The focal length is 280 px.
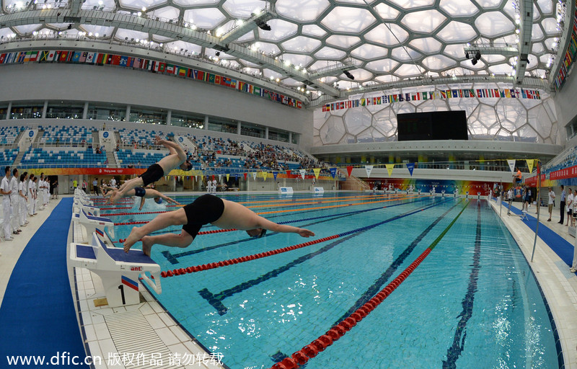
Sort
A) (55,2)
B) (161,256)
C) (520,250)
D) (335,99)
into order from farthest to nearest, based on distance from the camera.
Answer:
(335,99) → (55,2) → (520,250) → (161,256)

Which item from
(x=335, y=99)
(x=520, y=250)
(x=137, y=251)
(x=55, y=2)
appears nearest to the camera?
(x=137, y=251)

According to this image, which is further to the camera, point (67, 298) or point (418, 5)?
point (418, 5)

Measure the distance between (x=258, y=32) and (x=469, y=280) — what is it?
22.2 meters

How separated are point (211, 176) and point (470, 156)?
28400 millimetres

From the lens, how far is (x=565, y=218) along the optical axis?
9586 millimetres

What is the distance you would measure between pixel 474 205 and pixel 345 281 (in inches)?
669

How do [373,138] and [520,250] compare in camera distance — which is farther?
[373,138]

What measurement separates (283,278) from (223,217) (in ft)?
5.27

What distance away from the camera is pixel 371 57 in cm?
2433

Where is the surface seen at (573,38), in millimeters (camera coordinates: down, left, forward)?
(-7004, -13645, 13445)

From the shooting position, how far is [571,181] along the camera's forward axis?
8.63 m

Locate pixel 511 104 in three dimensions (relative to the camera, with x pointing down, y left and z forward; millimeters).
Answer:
(-9152, -25322, 31906)

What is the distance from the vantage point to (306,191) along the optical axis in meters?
25.7

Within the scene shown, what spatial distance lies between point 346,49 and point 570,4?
1384 centimetres

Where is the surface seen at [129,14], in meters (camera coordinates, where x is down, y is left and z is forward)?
(-10.35, 9.69, 17.08)

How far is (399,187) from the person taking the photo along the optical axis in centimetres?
3294

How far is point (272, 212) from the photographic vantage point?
9.69 meters

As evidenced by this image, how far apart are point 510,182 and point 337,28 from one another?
23.7 m

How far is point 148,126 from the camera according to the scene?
24.2m

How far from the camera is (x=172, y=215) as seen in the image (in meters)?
2.03

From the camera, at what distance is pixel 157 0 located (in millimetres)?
18031

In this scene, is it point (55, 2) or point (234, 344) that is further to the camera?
point (55, 2)
